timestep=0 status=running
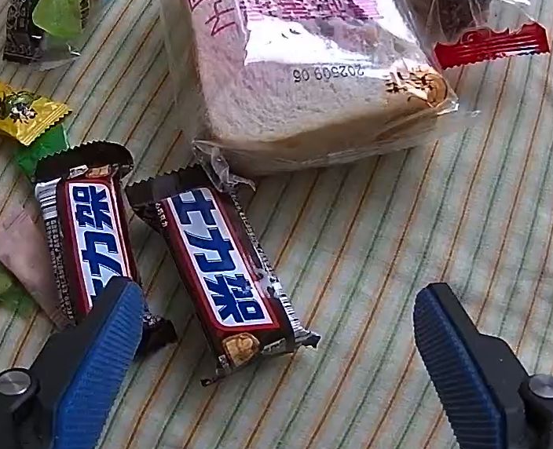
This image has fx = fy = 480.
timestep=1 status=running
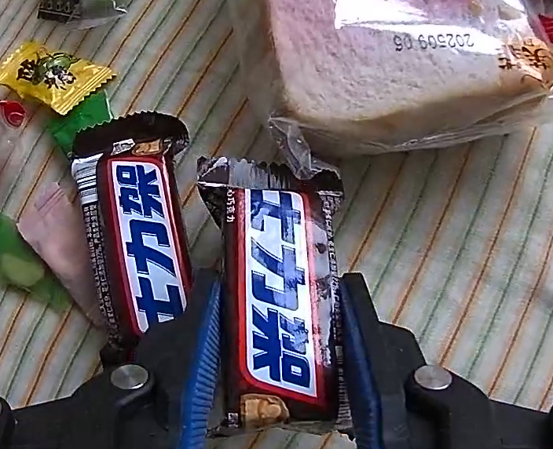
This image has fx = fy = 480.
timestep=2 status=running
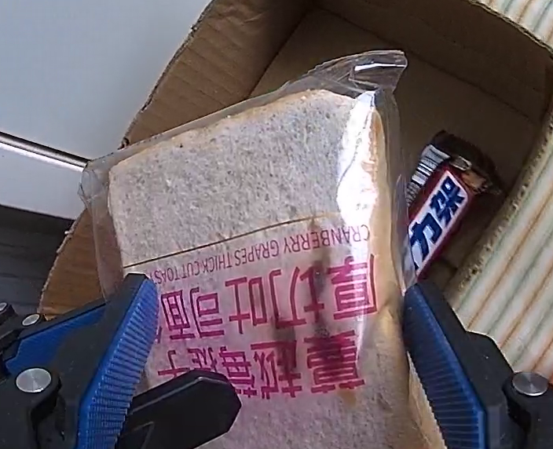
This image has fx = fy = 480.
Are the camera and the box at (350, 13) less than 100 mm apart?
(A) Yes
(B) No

(B) No

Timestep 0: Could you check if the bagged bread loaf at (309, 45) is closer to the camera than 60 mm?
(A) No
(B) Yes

(A) No

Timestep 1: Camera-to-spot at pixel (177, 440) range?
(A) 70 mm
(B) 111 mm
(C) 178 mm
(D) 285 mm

(A) 70 mm

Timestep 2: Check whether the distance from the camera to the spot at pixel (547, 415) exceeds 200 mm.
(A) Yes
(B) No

(B) No

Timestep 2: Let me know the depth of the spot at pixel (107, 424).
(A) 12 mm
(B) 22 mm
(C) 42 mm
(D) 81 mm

(D) 81 mm

